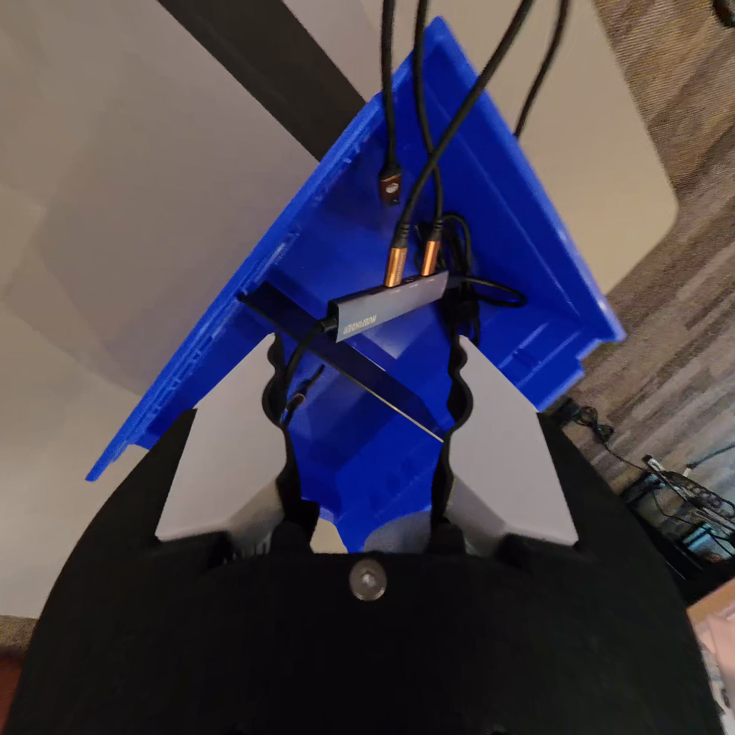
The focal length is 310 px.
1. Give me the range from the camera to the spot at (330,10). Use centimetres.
The spot at (330,10) sits about 18.2 centimetres away.
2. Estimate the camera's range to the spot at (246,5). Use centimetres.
Approximately 17.4 centimetres.
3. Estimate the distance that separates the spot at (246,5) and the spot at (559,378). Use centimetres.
Straight line: 30.3 centimetres.
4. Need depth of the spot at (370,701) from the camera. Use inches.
The spot at (370,701) sits about 1.5 inches away.
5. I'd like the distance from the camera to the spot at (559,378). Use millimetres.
Depth: 227 millimetres.
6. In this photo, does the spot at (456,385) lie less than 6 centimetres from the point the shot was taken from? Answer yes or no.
no
